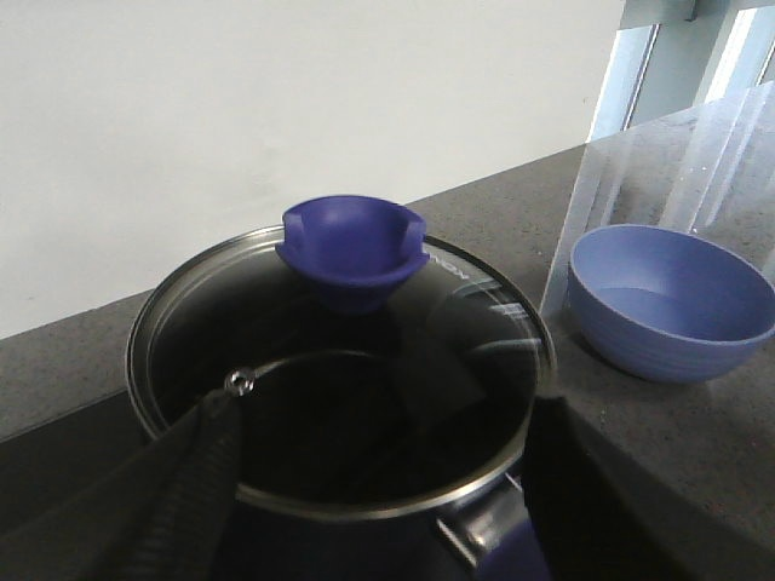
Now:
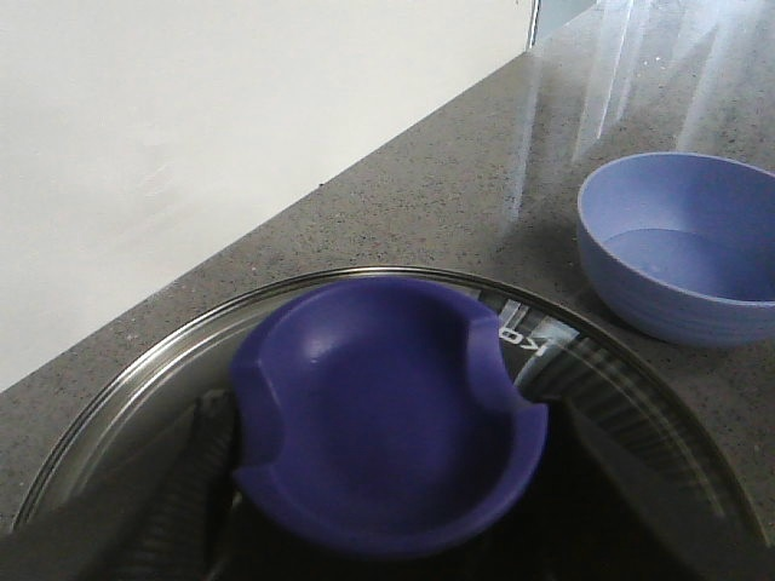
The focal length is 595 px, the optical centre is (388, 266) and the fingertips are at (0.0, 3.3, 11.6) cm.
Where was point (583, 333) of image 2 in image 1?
[505, 287]
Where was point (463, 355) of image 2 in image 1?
[402, 239]
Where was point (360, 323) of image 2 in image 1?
[355, 214]
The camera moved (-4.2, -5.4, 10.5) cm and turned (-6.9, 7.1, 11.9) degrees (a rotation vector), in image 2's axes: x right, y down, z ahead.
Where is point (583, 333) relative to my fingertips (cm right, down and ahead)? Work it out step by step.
Match in image 1: (505, 287)
Lens distortion: small
Corrected for the turn = (505, 287) rotated by (6.9, -7.1, -11.9) degrees = (425, 199)
Disparity in x = 425 - 583 = -158 px
Pixels from centre = 425 - 388 = 37 px
Depth = (focal length · move right - pixels from centre · move ahead) / disparity = (595 · (-4.2) - 37 · 10.5) / (-158) = (-2499 - 388.5) / (-158) = -2887.5 / (-158) = 18.3 cm
Right of the camera = (x - centre x) · depth / focal length = (583 - 388) · 18.3 / 595 = 6.0 cm
Down from the camera = (y - centre y) · depth / focal length = (333 - 266) · 18.3 / 595 = 2.1 cm
Offset = (right, down, depth) - fingertips = (6.0, 2.1, 18.3) - (0.0, 3.3, 11.6) = (6.0, -1.2, 6.7) cm
Between the fingers? no
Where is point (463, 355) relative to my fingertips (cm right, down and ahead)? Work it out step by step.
Match in image 1: (402, 239)
Lens distortion: small
Corrected for the turn = (402, 239) rotated by (6.9, -7.1, -11.9) degrees = (315, 172)
Disparity in y = 172 - 355 = -183 px
Pixels from centre = 172 - 266 = -94 px
Depth = (focal length · move down - pixels from centre · move ahead) / disparity = (595 · (-5.4) - (-94) · 10.5) / (-183) = (-3213 - (-987)) / (-183) = -2226 / (-183) = 12.2 cm
Right of the camera = (x - centre x) · depth / focal length = (463 - 388) · 12.2 / 595 = 1.5 cm
Down from the camera = (y - centre y) · depth / focal length = (355 - 266) · 12.2 / 595 = 1.8 cm
Offset = (right, down, depth) - fingertips = (1.5, 1.8, 12.2) - (0.0, 3.3, 11.6) = (1.5, -1.5, 0.6) cm
Between the fingers? maybe
